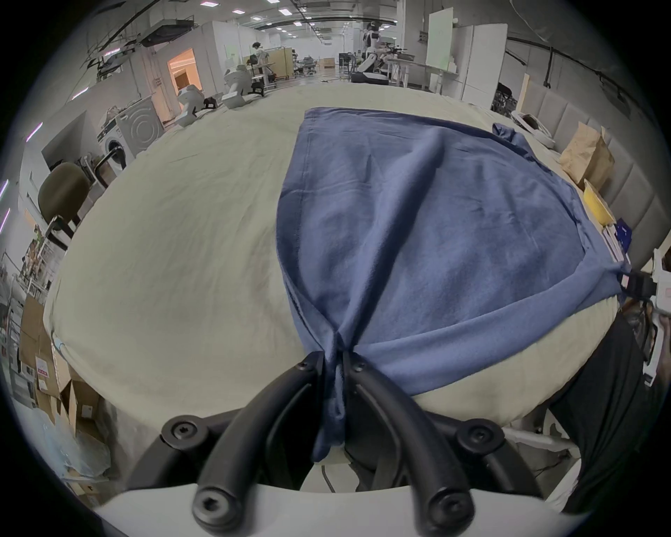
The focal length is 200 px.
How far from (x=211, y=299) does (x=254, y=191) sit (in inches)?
4.47

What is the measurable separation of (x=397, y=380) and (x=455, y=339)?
0.134 feet

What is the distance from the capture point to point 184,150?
11.28 inches

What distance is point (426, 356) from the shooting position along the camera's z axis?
0.095 metres

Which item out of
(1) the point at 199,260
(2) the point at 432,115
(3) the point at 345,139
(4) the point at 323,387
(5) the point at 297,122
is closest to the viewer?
(4) the point at 323,387

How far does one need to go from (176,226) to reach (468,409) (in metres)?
0.281

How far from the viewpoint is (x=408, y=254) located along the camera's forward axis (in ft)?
0.412

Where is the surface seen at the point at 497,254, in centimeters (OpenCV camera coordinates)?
(13.0, -1.2, 12.5)

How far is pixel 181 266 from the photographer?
0.428 feet

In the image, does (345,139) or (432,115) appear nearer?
(345,139)

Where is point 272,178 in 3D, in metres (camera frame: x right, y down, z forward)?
(-0.065, -0.094, 0.184)

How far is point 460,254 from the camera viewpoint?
0.399 ft

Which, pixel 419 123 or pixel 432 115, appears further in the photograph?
pixel 432 115

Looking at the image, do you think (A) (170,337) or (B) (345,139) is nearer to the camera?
(A) (170,337)

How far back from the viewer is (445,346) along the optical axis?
0.314ft

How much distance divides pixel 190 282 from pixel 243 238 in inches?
2.12

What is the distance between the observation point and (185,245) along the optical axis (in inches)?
5.60

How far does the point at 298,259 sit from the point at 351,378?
79 mm

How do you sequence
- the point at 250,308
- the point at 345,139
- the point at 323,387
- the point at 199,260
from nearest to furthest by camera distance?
the point at 323,387
the point at 250,308
the point at 199,260
the point at 345,139

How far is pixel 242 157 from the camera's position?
22.0 cm

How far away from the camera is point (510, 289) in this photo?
107 millimetres

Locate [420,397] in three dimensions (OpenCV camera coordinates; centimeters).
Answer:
(4.6, 6.9, 8.6)
